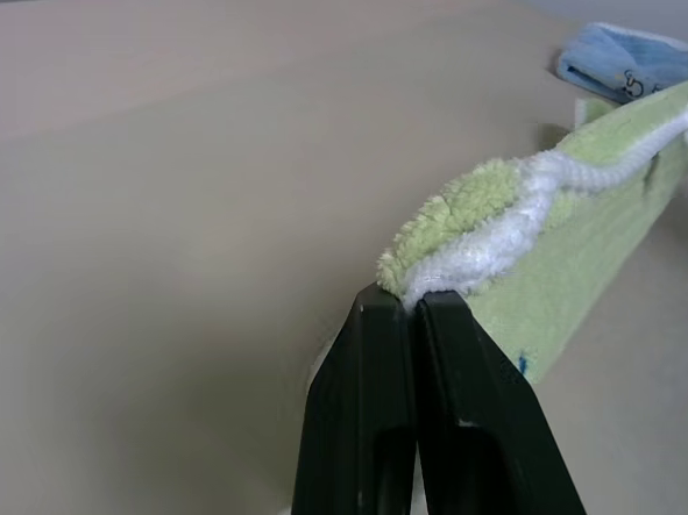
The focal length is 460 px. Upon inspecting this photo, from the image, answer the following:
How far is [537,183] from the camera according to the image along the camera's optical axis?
0.347 ft

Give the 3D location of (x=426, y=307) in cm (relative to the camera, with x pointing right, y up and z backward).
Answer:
(1.4, -0.8, -7.7)

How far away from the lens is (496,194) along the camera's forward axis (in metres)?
0.101

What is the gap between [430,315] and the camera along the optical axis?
0.075 meters

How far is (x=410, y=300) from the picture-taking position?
83 mm

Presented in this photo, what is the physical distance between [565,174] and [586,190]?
14 millimetres

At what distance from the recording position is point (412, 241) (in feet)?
0.308

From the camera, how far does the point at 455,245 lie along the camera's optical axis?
0.091 m

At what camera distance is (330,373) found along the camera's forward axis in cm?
7.1

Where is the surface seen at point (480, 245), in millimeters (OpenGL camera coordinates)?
(27, 2, -91)

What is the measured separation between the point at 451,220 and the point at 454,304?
0.082 feet

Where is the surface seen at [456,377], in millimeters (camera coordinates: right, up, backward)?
(16, -17, -65)

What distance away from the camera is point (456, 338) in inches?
2.78

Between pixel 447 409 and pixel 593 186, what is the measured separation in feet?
0.314

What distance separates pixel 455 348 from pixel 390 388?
1.3 cm

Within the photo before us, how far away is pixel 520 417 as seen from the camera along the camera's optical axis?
61 mm
